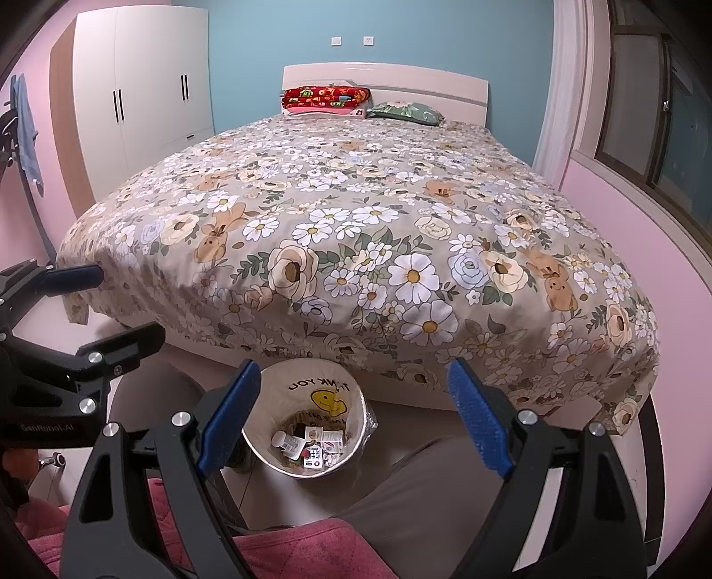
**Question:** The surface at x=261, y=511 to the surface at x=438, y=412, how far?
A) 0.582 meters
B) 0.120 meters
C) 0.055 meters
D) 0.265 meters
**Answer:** A)

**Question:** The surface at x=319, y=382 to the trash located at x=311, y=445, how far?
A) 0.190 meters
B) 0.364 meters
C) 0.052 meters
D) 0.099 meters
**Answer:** A)

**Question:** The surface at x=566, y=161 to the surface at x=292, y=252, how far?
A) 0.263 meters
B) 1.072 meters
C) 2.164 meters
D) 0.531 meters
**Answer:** C)

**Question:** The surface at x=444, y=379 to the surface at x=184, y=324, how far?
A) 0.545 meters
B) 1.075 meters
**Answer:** A)

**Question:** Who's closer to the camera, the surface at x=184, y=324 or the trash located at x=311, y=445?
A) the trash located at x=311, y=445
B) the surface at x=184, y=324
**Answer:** B)

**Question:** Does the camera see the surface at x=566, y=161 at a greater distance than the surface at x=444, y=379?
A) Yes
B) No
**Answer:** A)

